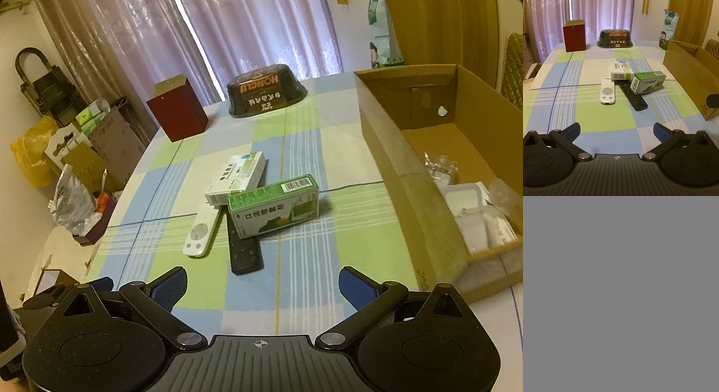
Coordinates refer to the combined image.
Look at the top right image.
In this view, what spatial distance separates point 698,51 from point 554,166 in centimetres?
67.2

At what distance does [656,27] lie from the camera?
0.79 metres

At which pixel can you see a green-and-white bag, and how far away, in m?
(668, 28), 0.538 m

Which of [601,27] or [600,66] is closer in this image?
[600,66]

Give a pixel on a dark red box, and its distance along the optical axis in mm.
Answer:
[574, 36], 459 mm

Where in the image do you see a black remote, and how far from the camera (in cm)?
[632, 96], 31.6 cm

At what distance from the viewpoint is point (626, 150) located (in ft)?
0.72

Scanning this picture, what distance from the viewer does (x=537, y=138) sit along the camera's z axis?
67 mm

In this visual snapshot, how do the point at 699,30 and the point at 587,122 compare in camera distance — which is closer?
the point at 587,122

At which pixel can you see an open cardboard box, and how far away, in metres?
(699, 75), 0.291 metres

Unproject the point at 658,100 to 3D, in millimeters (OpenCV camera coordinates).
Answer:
(116, 8, 332)

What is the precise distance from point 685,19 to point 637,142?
0.94 meters

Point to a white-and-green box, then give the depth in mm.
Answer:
(621, 70), 354 mm

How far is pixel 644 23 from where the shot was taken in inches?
37.78

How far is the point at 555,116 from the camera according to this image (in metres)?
0.26

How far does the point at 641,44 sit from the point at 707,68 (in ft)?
1.40

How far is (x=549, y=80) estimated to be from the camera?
351 millimetres

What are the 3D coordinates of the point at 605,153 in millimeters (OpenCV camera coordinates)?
(-30, 115, 211)

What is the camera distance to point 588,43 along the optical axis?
602 mm

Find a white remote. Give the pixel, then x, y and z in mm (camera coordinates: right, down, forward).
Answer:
(608,92), at (-36, -17, 318)

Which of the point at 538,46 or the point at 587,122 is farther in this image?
the point at 538,46

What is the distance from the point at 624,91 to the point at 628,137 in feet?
0.46

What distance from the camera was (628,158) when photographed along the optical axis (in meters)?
0.06
